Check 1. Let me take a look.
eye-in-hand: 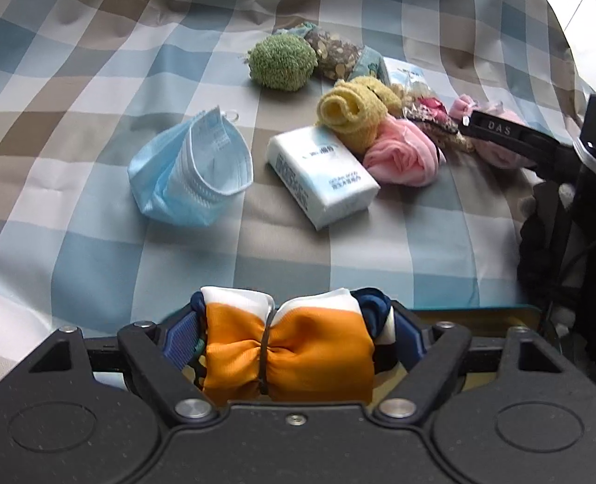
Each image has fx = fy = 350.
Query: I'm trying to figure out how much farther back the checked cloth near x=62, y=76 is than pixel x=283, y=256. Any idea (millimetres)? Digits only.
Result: 59
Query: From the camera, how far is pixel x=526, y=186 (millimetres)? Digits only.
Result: 329
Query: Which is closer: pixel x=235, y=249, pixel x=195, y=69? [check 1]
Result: pixel x=235, y=249
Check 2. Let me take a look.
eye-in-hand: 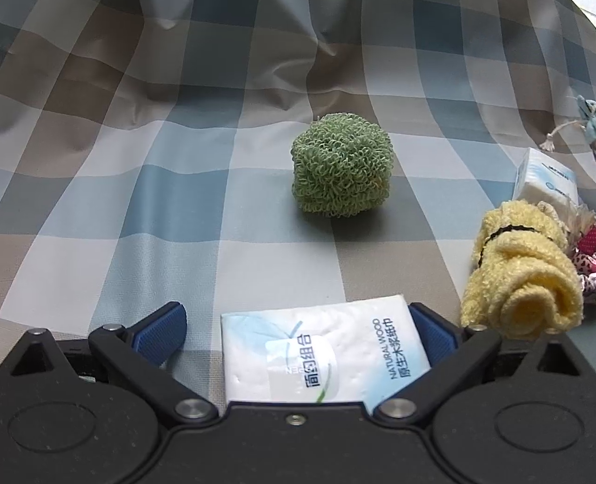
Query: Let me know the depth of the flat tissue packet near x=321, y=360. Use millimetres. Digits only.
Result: 114
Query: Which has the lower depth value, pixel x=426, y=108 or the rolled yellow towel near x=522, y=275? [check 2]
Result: rolled yellow towel near x=522, y=275
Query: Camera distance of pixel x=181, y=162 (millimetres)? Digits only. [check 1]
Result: 190
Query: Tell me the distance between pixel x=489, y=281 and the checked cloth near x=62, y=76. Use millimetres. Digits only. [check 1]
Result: 481
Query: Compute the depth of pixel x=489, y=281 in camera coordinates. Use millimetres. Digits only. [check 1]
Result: 256
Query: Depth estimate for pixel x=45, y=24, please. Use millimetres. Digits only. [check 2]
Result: 209
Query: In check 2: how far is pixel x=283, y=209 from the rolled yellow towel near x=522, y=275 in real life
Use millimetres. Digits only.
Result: 138
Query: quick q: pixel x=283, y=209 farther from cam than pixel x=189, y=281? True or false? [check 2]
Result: True
